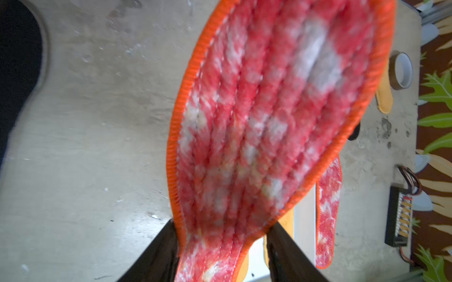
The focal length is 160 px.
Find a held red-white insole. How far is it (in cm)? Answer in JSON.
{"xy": [264, 122], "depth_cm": 7.0}
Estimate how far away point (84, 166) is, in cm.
19.0
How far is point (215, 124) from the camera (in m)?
0.071
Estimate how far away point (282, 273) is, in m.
0.072
